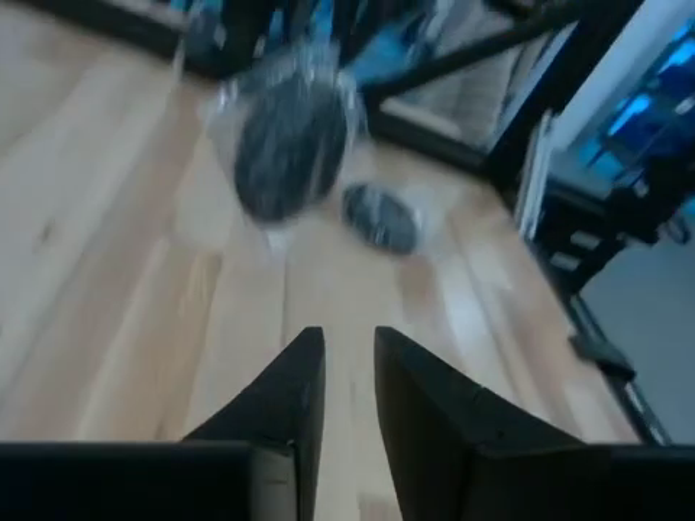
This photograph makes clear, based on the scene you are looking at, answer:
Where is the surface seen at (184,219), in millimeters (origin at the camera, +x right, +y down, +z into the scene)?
(-115, -29, 322)

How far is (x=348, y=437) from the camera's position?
246mm

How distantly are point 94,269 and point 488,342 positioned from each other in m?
0.279

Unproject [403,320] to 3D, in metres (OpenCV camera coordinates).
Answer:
(0.039, 0.043, 0.340)

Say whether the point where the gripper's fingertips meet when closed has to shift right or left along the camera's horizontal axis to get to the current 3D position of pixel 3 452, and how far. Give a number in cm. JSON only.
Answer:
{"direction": "left", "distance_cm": 2.7}

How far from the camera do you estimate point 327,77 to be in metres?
0.194

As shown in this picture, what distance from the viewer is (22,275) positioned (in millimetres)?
232

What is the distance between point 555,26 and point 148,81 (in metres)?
0.428

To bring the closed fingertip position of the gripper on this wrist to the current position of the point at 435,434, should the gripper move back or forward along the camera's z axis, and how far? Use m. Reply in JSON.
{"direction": "back", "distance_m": 0.040}

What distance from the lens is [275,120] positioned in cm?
18.7

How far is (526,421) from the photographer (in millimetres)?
65

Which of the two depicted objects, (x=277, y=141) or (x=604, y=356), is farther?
(x=604, y=356)

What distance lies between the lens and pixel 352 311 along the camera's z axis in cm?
32.5

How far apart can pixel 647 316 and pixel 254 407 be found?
286.7 cm

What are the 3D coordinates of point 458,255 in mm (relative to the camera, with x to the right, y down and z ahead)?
(103, -5, 450)

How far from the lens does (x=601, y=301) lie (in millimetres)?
2377

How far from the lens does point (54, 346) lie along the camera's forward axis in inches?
8.31

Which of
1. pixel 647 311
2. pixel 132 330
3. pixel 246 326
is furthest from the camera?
pixel 647 311

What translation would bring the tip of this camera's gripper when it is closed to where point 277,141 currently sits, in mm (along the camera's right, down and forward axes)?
(-30, -68, 77)

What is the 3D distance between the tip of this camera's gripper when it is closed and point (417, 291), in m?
0.273

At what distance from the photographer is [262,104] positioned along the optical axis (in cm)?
18.6

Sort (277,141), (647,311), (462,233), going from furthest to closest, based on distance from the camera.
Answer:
1. (647,311)
2. (462,233)
3. (277,141)

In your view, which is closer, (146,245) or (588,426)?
(146,245)

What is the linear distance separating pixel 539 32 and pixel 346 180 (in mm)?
265

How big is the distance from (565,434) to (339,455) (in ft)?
0.627

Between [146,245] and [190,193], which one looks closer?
[146,245]

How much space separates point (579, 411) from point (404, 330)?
14.2cm
